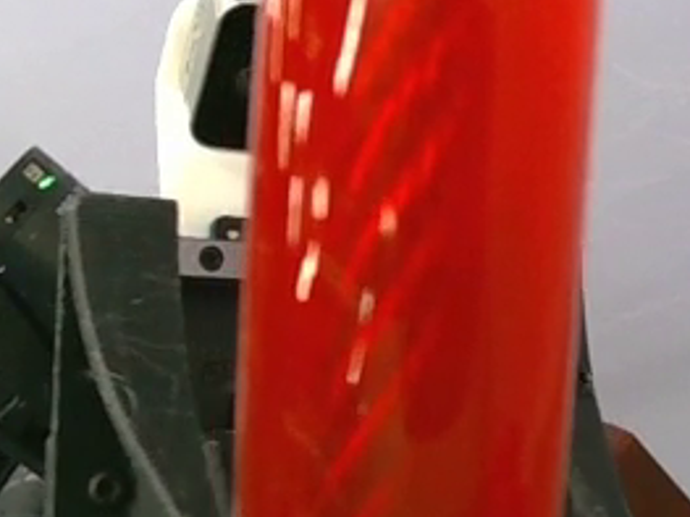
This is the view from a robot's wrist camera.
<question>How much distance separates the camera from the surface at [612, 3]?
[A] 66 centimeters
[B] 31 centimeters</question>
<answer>[A] 66 centimeters</answer>
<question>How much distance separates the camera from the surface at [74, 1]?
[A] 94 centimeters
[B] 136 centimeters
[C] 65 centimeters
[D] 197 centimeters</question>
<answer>[C] 65 centimeters</answer>
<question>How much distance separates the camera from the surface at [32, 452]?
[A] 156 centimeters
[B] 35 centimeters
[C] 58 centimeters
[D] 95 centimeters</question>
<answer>[B] 35 centimeters</answer>
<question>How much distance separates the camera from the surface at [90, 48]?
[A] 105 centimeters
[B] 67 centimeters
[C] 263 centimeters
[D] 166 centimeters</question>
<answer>[B] 67 centimeters</answer>
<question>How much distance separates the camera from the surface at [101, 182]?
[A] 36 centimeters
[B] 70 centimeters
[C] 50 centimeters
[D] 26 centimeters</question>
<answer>[B] 70 centimeters</answer>
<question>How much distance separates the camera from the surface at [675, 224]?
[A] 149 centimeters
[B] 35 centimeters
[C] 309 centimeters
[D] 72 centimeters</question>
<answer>[D] 72 centimeters</answer>
